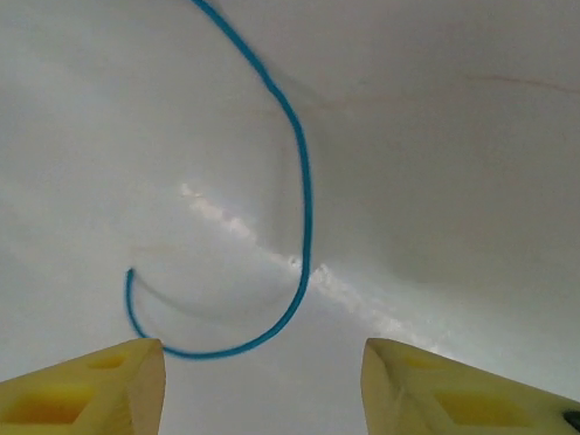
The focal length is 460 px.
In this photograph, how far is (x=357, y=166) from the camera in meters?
0.107

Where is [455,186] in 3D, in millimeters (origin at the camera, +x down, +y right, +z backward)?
(-7, 36, -102)

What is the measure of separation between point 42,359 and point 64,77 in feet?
0.336

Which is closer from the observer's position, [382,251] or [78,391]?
[78,391]

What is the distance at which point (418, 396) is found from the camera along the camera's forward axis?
0.231 feet

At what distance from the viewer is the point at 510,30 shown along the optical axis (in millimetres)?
90

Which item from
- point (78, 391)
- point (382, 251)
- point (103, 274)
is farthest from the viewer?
point (103, 274)

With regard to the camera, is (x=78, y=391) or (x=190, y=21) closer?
(x=78, y=391)

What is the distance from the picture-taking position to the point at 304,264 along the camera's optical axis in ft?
0.391

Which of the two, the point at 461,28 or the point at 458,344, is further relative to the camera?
the point at 458,344

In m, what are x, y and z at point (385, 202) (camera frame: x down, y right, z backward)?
(-0.003, 0.022, -0.108)

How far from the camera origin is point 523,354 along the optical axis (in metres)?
0.111

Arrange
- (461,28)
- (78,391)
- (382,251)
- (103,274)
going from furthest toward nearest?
1. (103,274)
2. (382,251)
3. (461,28)
4. (78,391)

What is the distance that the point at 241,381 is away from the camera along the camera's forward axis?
138 mm

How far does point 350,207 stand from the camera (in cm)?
11.1

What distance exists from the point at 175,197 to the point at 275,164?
0.030 m

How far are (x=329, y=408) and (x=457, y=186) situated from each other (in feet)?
0.236

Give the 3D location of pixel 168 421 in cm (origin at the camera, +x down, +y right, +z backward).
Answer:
(6.8, -4.0, -15.3)

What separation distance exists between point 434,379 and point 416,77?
5.9cm

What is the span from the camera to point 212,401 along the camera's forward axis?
0.144 metres

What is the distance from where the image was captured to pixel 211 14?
0.341 ft

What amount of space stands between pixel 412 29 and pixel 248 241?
2.50 inches
